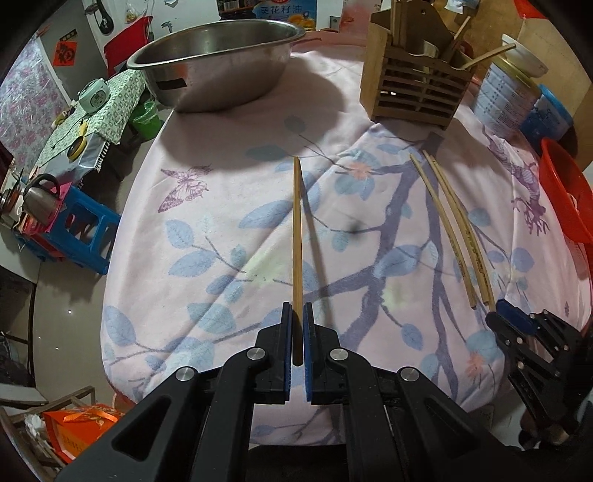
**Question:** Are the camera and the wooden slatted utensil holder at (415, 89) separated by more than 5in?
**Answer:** Yes

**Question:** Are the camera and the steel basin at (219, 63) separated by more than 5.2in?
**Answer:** Yes

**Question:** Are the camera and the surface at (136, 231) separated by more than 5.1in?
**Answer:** Yes

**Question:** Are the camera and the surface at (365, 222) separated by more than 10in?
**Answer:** No

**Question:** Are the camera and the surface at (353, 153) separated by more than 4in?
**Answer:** Yes

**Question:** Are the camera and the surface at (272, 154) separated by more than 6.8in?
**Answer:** Yes

